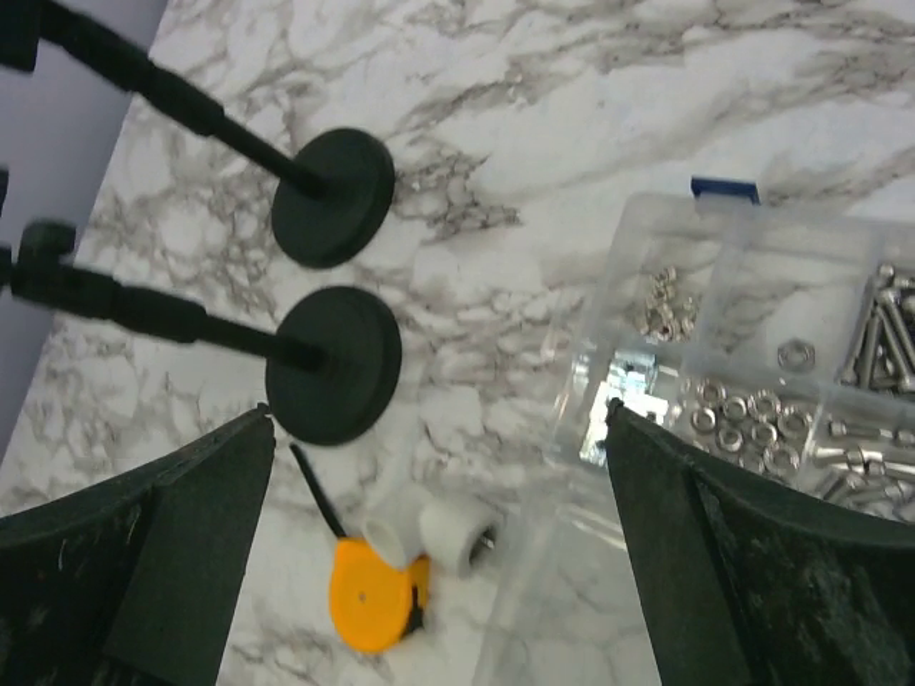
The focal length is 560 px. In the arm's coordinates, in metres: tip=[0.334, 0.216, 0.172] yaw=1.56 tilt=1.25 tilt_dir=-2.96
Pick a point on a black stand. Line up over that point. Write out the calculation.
Black stand: pixel (332, 356)
Where the gripper would land: (609, 471)
Offset right in the image ≈ -0.169 m
Offset up in the image ≈ 0.083 m
Image right, in the arm's axes = (cos(yaw), sin(yaw)) = (cos(1.56), sin(1.56)) = (0.011, 1.000)
Image up, in the arm's axes = (-sin(yaw), cos(yaw)) = (-1.000, 0.011)
Move = offset right × image right + offset up × image up = -0.169 × (0.011, 1.000) + 0.083 × (-1.000, 0.011) = (-0.085, -0.168) m
New position = tip + move = (0.334, 0.216) + (-0.085, -0.168) = (0.249, 0.048) m
Distance to move = √((-0.085)² + (-0.168)²) = 0.188 m
Lined up to begin with (within 0.02 m)? 0.188 ≥ 0.02, so no
